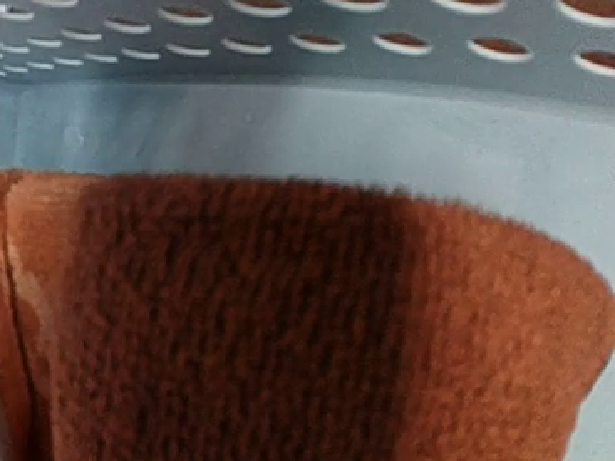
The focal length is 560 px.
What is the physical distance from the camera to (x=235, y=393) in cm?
4.5

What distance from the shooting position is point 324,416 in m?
0.047

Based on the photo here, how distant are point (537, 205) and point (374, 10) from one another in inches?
1.64

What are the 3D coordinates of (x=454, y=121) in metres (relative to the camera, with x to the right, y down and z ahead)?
(0.026, -0.020, 0.097)

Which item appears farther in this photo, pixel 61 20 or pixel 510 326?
pixel 61 20

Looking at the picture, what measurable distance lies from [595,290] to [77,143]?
14.6 centimetres

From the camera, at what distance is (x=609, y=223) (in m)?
0.082

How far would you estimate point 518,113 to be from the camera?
0.297ft

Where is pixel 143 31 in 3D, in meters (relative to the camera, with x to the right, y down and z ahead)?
(-0.030, -0.038, 0.098)

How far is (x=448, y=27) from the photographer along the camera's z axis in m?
0.072

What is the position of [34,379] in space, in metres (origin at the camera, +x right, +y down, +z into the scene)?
(-0.044, 0.023, 0.081)

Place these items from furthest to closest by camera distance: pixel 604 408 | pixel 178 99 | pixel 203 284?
pixel 178 99 → pixel 604 408 → pixel 203 284

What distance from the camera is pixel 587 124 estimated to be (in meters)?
0.084

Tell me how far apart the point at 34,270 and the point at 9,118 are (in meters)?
0.117

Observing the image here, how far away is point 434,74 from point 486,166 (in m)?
0.018

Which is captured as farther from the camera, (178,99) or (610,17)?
(178,99)

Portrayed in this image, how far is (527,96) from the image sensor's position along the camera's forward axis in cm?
8.8

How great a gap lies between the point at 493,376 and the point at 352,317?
15mm

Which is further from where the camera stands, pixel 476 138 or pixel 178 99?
pixel 178 99

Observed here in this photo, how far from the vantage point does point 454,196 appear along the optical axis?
3.87 inches

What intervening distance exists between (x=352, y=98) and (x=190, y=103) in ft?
0.145

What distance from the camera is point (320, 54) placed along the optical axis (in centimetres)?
9.5

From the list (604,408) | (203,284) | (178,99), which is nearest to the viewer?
(203,284)
